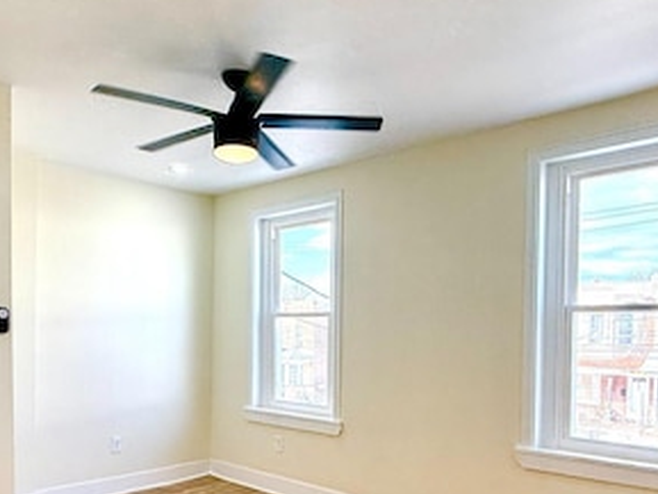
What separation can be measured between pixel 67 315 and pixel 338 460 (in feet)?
7.46

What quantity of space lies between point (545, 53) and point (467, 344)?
1.64 meters

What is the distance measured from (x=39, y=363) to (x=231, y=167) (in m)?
1.97

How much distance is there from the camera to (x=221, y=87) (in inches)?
118

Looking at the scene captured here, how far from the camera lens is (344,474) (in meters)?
4.10

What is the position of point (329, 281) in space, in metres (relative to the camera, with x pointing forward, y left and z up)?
(4.55, 0.03, -0.30)

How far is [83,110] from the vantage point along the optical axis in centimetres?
322

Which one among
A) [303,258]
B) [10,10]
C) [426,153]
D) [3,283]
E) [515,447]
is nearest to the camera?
[10,10]

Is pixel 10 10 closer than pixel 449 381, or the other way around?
pixel 10 10

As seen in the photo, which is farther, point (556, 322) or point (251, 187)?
point (251, 187)

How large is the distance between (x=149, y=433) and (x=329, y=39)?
3.42 m

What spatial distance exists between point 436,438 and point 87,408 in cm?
256

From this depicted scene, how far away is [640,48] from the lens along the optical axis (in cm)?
279

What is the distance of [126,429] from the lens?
439 centimetres

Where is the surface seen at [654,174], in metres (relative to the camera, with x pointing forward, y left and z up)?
(3.26, -1.60, 0.31)

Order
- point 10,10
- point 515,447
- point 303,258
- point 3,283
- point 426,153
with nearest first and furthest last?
1. point 10,10
2. point 3,283
3. point 515,447
4. point 426,153
5. point 303,258

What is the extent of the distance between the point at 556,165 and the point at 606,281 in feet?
2.28

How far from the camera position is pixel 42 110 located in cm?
321

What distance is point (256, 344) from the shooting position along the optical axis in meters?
4.89

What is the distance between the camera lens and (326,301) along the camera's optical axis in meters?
4.57

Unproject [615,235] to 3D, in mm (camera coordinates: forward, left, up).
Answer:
(3310, -1466, 13)

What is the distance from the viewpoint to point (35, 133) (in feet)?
11.7
